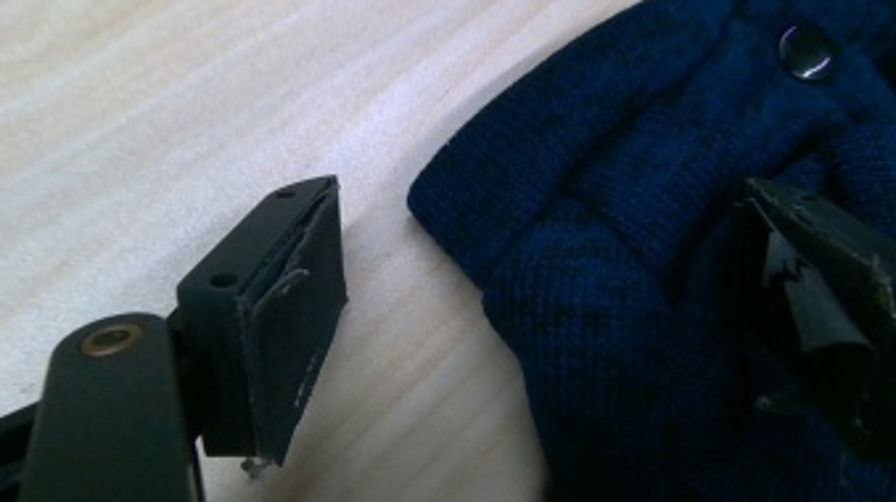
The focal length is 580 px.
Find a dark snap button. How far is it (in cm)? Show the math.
Pixel: (804, 51)
Endpoints: (784, 31), (826, 72)
Size in pixels = sqrt((826 - 784)**2 + (72 - 31)**2) = 59 px
Physical size ~ 1.0 cm
Distance from the camera = focal length * physical size / size in pixels = 580 * 1.0 / 59 = 9.8 cm
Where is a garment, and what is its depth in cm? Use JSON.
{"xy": [667, 212], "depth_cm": 8.9}
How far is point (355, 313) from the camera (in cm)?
10.9
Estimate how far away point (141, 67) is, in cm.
11.8
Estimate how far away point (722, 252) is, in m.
0.091
